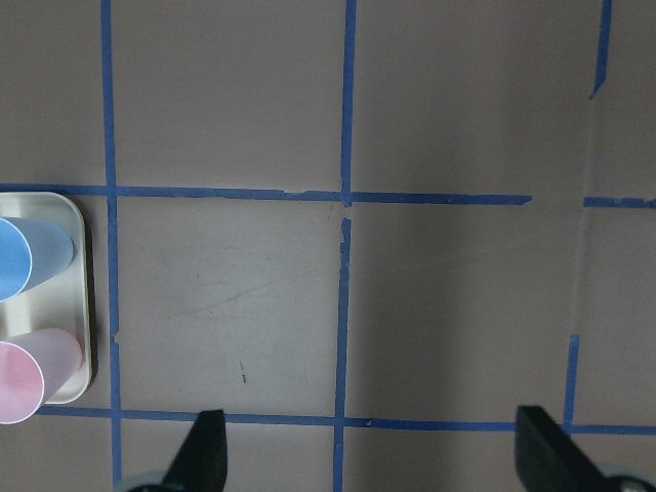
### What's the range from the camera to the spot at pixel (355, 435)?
51 centimeters

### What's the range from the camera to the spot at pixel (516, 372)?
50 centimeters

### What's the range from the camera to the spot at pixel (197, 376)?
50 centimeters

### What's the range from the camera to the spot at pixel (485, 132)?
47 centimeters

